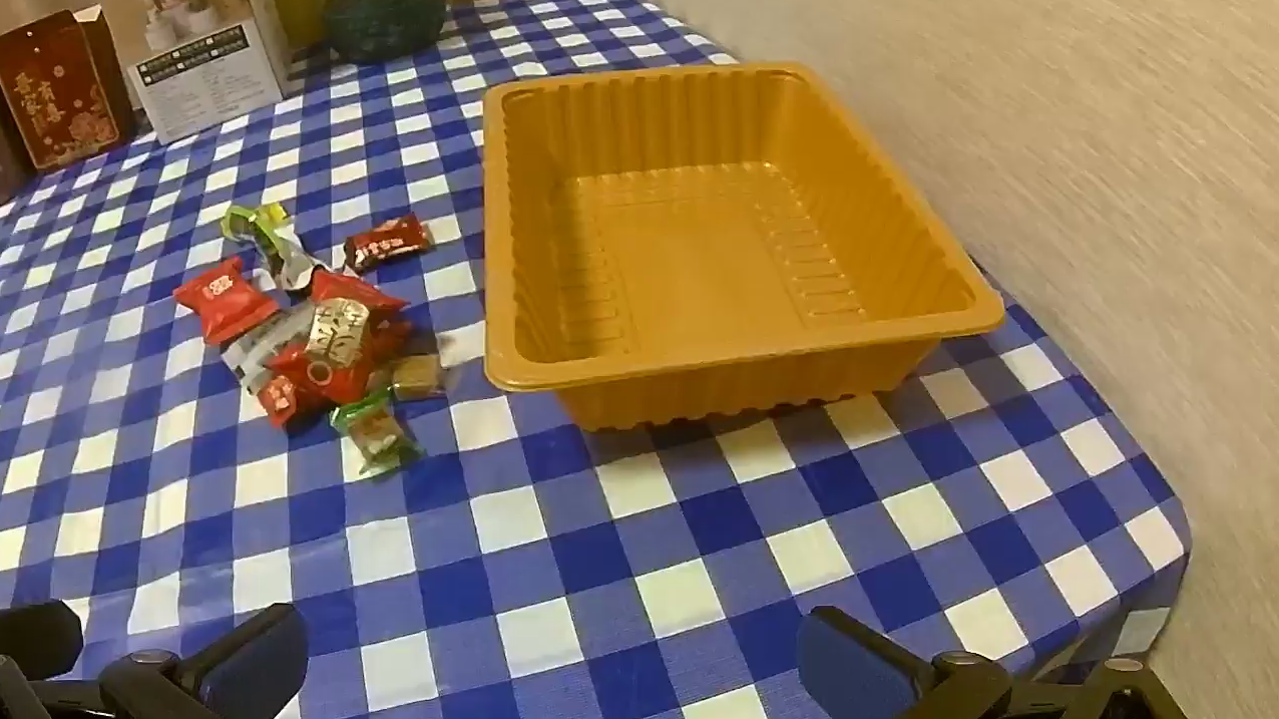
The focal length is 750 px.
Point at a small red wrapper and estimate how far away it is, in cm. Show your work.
Position in the image: (396, 238)
Opposite edges: (346, 258), (426, 228)
Span in the image = √((426 − 346)² + (258 − 228)²) = 85 px
Actual span ≈ 5.2 cm
Depth = focal length × actual span ÷ span in the image = 750 × 5.2 ÷ 85 = 45.9 cm
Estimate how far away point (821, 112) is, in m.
0.41
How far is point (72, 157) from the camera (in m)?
0.63
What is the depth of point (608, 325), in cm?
38.1
